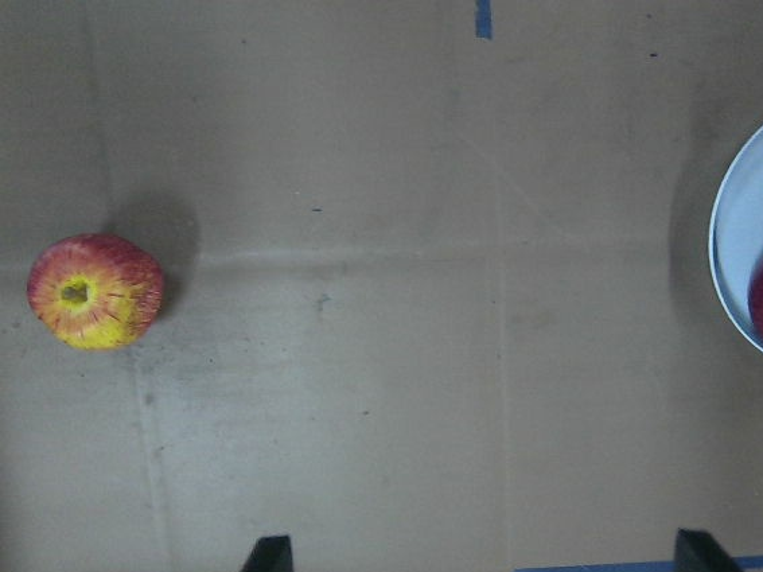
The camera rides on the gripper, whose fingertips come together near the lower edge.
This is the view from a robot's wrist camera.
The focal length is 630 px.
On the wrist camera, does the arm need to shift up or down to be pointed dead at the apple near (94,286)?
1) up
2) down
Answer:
1)
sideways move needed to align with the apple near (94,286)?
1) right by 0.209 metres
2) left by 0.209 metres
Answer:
2)
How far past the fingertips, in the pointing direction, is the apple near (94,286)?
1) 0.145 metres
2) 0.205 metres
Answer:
2)
